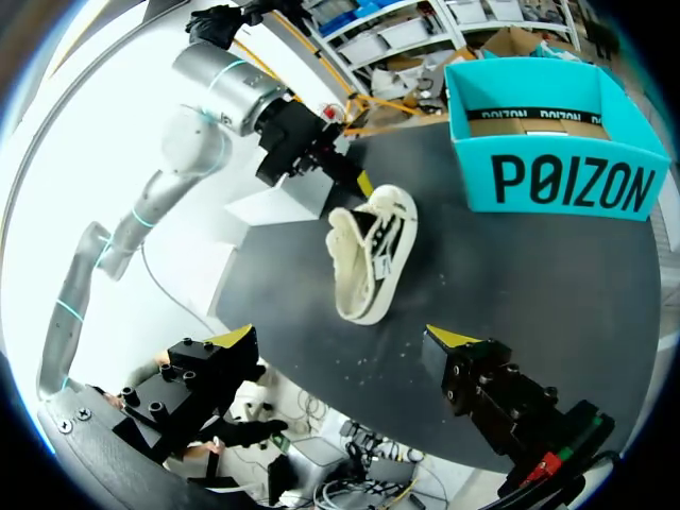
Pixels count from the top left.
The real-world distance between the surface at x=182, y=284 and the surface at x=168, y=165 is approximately 57 inches.
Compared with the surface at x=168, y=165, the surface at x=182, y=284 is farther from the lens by 42 inches.
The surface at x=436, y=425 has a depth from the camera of 9 inches.
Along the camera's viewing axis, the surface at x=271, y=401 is 53 inches out.
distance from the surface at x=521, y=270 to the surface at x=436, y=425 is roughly 10 inches
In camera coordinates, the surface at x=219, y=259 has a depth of 49 inches.
